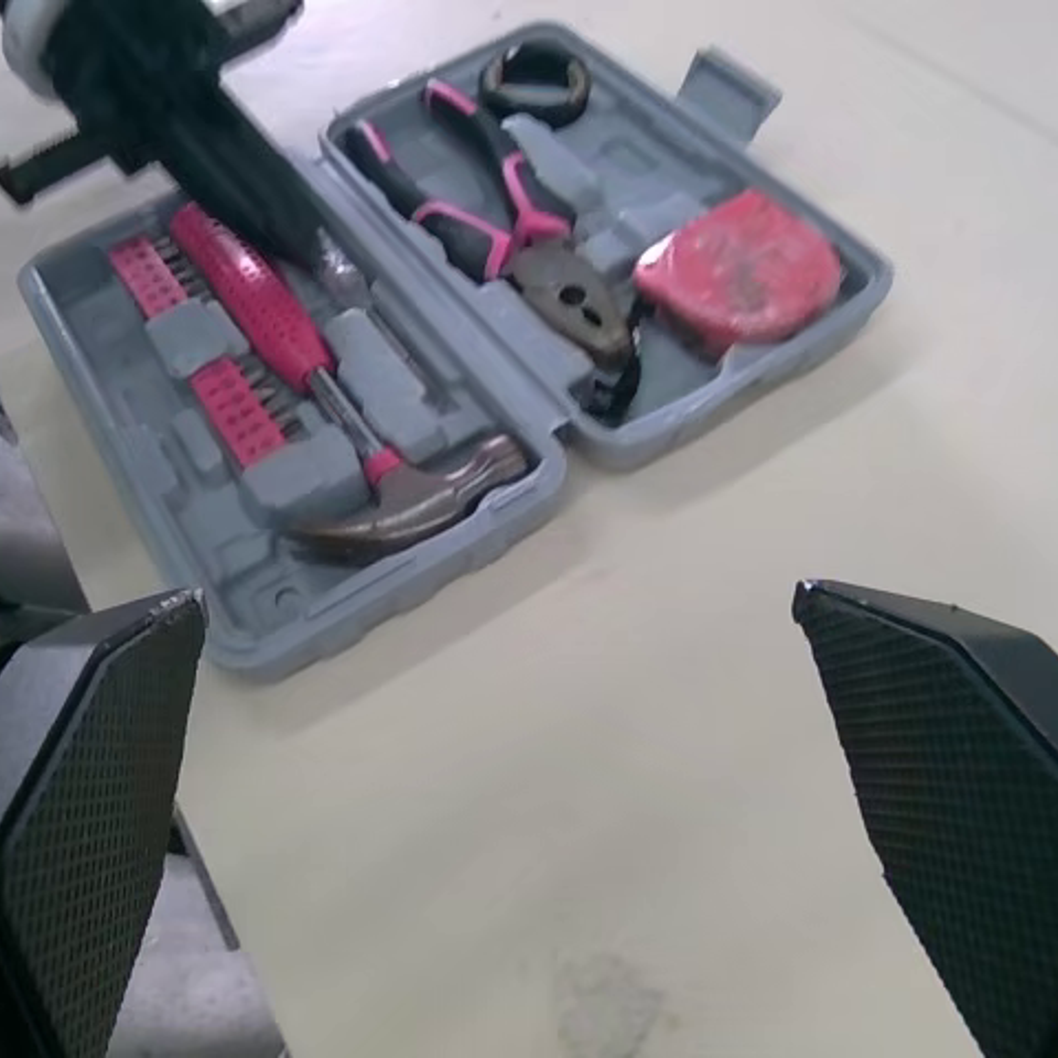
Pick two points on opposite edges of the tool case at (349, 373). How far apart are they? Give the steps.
Actual span ≈ 24.8 cm
Edge pixels: (120, 488), (759, 169)
Apparent span = √((759 − 120)² + (488 − 169)²) = 714 px
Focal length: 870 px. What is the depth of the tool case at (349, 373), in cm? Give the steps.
Depth = focal length × actual span ÷ apparent span = 870 × 24.8 ÷ 714 = 30.2 cm
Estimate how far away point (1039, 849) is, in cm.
6.4
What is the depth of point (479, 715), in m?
0.240
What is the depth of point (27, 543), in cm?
44.6
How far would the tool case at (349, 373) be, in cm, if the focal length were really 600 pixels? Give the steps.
Depth = focal length × actual span ÷ apparent span = 600 × 24.8 ÷ 714 = 20.8 cm
